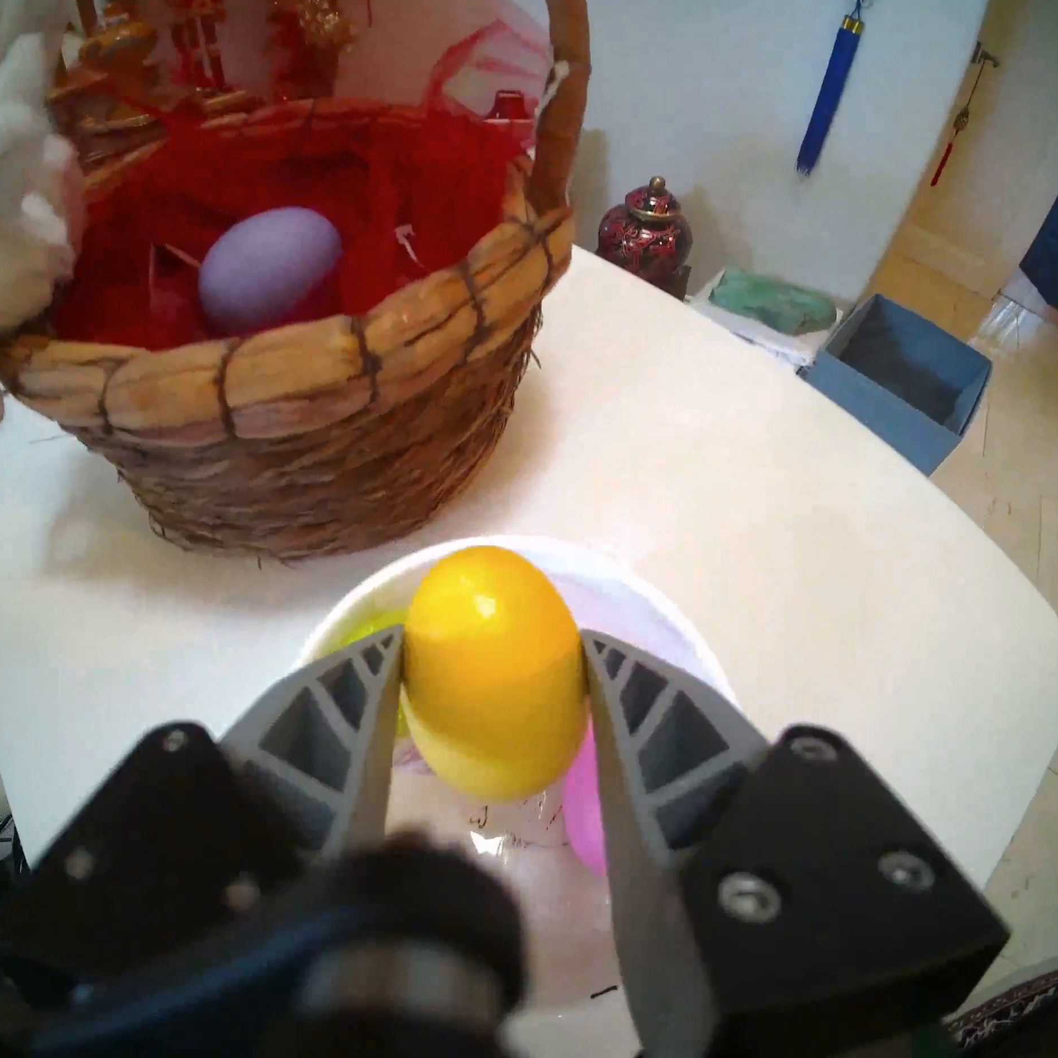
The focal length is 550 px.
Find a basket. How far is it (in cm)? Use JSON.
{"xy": [293, 442], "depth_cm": 16.7}
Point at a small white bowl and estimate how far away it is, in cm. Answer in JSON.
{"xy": [515, 841], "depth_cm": 17.1}
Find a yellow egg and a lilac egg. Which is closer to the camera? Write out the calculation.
Yellow egg: at (494, 696), depth ≈ 11.0 cm
Lilac egg: at (273, 258), depth ≈ 17.7 cm
Depths: 11.0 < 17.7
Answer: yellow egg
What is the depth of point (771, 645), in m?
0.226
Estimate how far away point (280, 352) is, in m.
0.145
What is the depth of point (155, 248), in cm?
21.1
